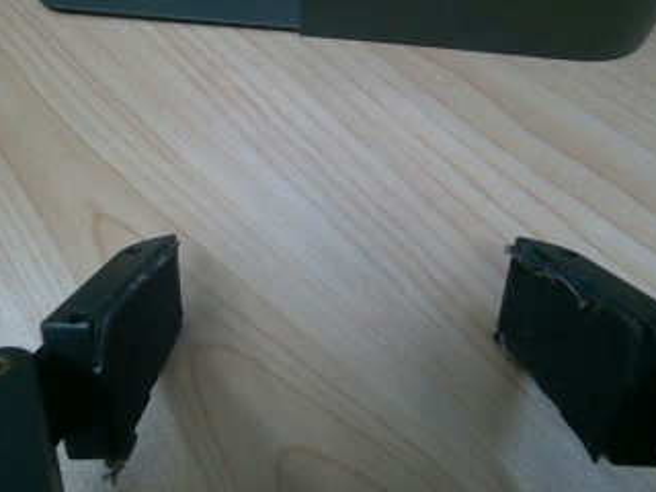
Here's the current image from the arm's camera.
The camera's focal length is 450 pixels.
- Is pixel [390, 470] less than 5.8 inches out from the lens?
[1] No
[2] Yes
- 2
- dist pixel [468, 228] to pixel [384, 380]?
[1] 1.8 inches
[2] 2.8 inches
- 1
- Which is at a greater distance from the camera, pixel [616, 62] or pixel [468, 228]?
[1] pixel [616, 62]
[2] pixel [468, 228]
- 1
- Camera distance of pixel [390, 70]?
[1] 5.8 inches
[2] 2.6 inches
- 1
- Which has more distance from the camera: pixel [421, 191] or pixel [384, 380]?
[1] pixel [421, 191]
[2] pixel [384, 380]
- 1
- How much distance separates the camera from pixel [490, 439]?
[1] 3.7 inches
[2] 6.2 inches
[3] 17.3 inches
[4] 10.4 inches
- 1
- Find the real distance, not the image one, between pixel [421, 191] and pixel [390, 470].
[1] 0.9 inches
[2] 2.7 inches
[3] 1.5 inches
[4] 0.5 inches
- 2
